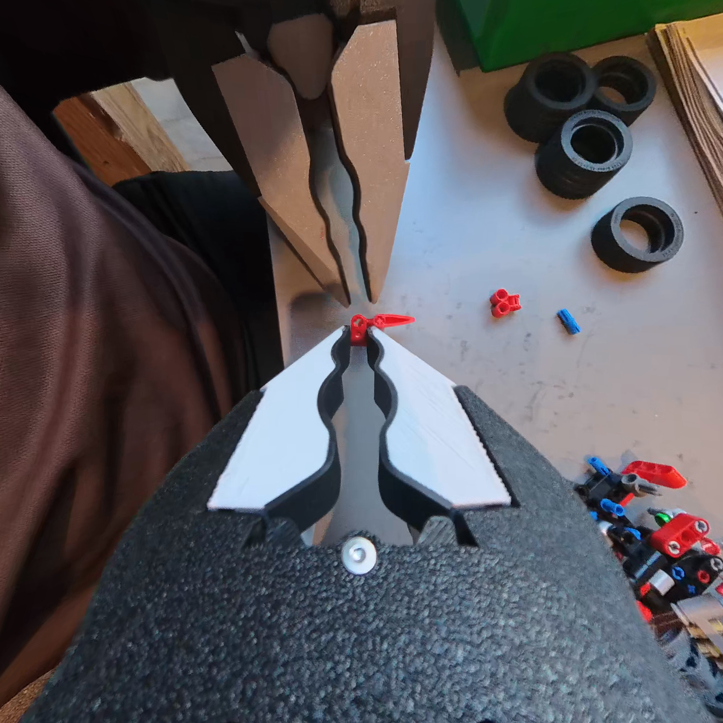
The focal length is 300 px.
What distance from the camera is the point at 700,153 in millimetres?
197

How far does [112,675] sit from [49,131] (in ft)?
1.461

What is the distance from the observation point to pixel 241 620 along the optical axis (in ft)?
0.145

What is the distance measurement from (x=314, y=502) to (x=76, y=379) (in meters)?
0.137

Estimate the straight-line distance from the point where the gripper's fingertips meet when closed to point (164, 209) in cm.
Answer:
27.9

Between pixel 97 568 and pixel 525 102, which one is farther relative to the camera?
pixel 525 102

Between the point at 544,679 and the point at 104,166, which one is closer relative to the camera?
the point at 544,679

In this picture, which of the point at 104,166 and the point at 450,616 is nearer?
the point at 450,616

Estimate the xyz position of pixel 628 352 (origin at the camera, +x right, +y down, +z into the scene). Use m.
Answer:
(0.156, -0.005, 0.178)

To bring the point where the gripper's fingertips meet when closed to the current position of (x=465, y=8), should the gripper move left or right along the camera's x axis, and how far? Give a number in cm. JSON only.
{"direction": "right", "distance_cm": 6.3}

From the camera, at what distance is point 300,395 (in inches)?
3.67

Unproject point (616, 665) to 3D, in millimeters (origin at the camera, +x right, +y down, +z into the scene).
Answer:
(34, 41, 41)

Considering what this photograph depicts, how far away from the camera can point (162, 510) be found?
6.2 centimetres

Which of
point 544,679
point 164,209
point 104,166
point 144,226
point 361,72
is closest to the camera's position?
point 544,679

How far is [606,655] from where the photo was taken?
0.041 meters

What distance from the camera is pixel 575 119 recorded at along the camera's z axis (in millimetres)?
177

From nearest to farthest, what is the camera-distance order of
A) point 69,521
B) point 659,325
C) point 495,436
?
point 495,436 < point 69,521 < point 659,325

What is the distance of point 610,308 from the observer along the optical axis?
0.597ft

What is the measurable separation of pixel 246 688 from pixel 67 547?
0.538 ft

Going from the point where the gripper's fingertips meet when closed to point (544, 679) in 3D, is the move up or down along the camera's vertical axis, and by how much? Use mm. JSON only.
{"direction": "down", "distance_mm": 55}

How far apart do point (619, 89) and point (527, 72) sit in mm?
79

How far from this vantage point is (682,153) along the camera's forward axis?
199mm

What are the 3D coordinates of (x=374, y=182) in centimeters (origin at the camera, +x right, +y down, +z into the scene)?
(0.6, -7.4, 12.6)

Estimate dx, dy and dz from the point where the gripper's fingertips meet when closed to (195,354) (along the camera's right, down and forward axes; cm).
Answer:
(-10.7, 1.0, 4.4)

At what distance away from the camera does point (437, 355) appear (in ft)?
0.583

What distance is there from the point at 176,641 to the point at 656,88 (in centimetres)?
35.9

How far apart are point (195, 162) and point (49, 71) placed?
905mm
